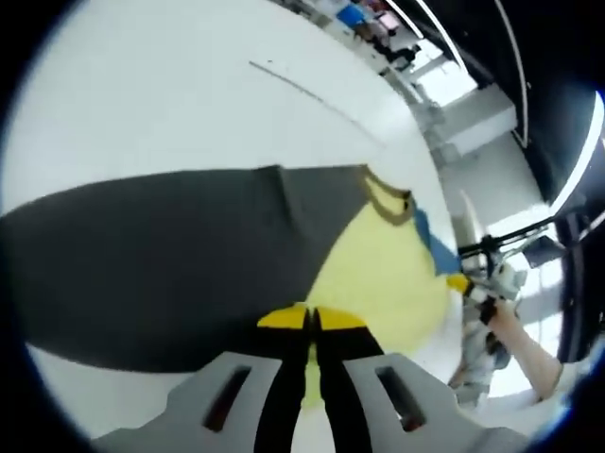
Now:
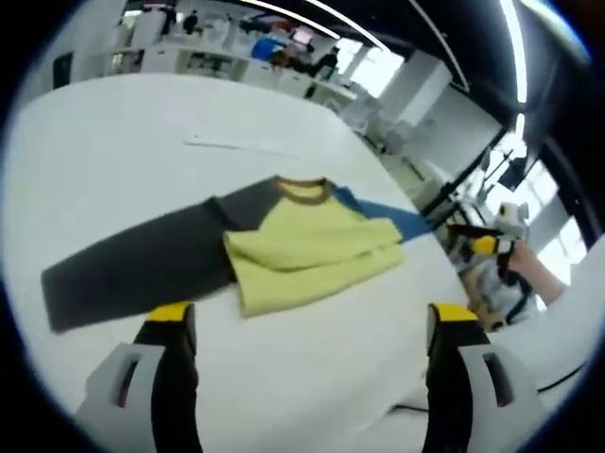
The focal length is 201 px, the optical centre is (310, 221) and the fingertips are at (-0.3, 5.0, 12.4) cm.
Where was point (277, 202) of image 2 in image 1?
[362, 206]
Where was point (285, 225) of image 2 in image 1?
[363, 241]
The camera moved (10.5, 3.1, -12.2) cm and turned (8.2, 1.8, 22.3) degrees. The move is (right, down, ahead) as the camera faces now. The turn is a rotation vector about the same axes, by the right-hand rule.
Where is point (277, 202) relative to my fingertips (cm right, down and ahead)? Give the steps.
Match in image 1: (362, 206)
Lens distortion: small
With the camera's turn undone = (362, 206) rotated by (-8.2, -1.8, -22.3) degrees = (351, 217)
Shift in x = 351 - 277 = 74 px
Pixels from centre = 351 - 310 = 41 px
Depth = (focal length × move right - pixels from centre × move ahead) / shift = (201 × 10.5 - 41 × (-12.2)) / 74 = (2110.5 - (-500.2)) / 74 = 2610.7 / 74 = 35.3 cm
Right of the camera ≈ -5.8 cm
Down from the camera ≈ -3.5 cm
Offset = (right, down, depth) - fingertips = (-5.8, -3.5, 35.3) - (-0.3, 5.0, 12.4) = (-5.5, -8.5, 22.9) cm
Between the fingers? no
